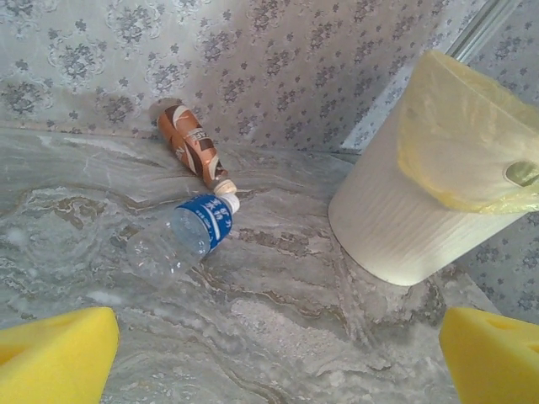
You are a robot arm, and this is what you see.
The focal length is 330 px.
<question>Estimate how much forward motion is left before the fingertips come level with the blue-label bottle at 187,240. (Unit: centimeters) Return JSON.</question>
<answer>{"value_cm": 23.5}</answer>
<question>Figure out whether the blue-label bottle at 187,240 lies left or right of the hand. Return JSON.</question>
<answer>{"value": "left"}</answer>
